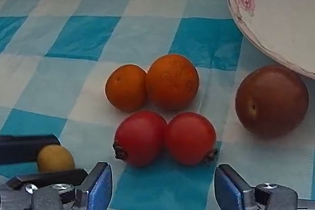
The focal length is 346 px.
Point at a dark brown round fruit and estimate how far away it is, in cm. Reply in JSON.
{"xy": [271, 100], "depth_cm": 17.2}
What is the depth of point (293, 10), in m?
0.25
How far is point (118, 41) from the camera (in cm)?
28.1
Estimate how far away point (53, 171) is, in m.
0.18
